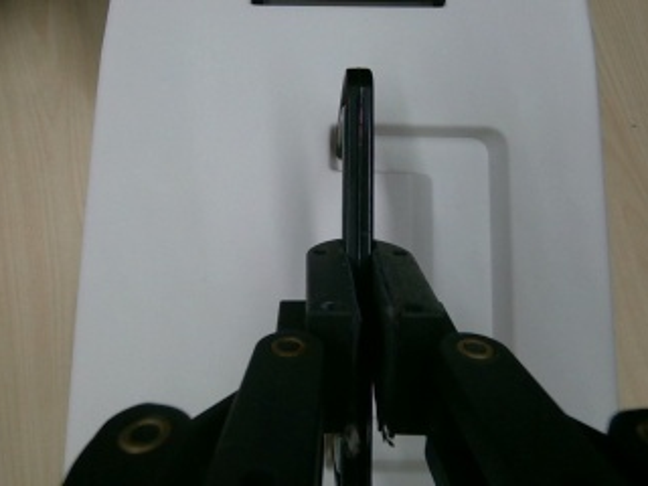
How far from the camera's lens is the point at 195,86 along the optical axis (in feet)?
0.563

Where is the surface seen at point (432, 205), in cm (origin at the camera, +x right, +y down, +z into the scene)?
(4.2, -1.5, 17.3)

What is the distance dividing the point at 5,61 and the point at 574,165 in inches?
16.08

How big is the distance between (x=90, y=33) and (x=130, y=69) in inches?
9.19

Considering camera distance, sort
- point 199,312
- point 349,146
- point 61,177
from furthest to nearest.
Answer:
point 61,177
point 199,312
point 349,146

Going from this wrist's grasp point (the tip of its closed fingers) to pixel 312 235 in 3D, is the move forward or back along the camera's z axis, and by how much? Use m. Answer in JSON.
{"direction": "forward", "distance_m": 0.056}

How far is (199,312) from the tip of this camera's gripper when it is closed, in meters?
0.077

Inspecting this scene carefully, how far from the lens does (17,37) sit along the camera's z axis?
1.136 feet

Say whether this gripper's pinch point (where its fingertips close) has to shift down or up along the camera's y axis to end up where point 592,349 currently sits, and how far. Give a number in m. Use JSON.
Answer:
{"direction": "down", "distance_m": 0.033}

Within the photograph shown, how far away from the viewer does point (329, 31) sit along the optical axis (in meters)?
0.175

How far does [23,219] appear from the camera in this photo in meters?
0.324

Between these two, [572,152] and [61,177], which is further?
[61,177]

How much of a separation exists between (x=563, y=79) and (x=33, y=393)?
37.0cm

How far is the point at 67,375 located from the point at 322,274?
29.7 centimetres

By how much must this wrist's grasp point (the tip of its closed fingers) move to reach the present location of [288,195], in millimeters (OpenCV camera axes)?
(-19, -25, 57)

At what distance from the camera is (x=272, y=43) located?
17.4 cm

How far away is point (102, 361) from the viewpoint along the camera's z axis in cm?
16.2

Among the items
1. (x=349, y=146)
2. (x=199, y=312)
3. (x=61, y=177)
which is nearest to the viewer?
(x=349, y=146)

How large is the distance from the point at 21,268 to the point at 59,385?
91 mm

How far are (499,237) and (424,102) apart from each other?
61 millimetres

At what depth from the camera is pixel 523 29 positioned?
0.177 m

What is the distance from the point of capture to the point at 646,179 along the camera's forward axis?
0.344 metres

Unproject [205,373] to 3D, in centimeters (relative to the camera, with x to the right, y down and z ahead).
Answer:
(-4.4, 4.9, 16.3)

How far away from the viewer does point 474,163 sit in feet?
0.571

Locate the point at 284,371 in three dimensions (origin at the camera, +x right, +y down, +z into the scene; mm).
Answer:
(-6, 19, 66)

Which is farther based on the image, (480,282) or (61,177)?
(61,177)
